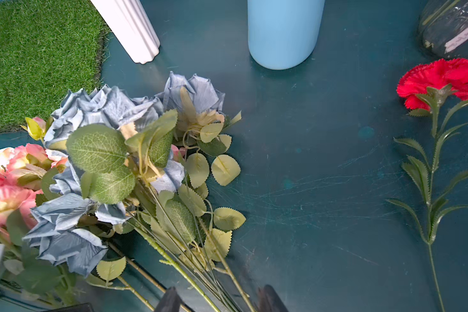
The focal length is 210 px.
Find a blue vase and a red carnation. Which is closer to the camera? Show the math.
Blue vase: at (283, 21), depth: about 25.6 cm
Red carnation: at (464, 73), depth: about 22.1 cm
Compare the depths: 22.1 < 25.6
Closer: red carnation
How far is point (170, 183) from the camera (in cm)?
25.0
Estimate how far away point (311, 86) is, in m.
0.313
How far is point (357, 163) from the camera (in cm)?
27.2
